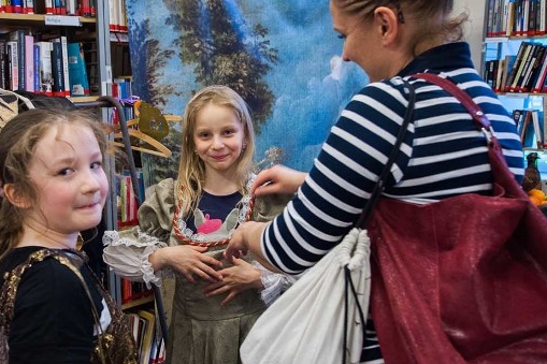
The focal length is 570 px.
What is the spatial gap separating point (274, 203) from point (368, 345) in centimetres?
75

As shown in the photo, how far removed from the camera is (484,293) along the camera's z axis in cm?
85

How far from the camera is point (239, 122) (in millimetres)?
1729

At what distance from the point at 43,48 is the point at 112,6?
17.1 inches

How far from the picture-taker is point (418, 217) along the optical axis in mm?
915

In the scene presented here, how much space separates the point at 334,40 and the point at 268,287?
2.36 m

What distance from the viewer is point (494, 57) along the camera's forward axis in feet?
17.3

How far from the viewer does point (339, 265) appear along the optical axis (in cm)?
92

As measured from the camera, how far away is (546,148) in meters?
4.83

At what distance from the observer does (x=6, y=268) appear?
932mm

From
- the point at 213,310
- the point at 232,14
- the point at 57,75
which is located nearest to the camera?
the point at 213,310

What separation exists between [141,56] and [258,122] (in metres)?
0.87

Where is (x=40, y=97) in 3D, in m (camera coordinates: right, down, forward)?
(-0.85, -0.31, 2.00)

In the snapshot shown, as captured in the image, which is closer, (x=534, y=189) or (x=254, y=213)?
(x=254, y=213)

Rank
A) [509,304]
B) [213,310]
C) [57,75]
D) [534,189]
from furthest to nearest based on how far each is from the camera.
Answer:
[534,189], [57,75], [213,310], [509,304]

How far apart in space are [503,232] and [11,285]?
773 mm

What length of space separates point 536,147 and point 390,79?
4.42 m

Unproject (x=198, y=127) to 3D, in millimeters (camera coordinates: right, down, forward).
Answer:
(-229, -165, 1711)

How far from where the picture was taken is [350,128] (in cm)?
91

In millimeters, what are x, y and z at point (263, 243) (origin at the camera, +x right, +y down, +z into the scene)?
(-19, 114, 1048)

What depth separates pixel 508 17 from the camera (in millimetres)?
4957

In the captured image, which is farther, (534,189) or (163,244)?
(534,189)

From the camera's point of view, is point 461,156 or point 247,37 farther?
point 247,37
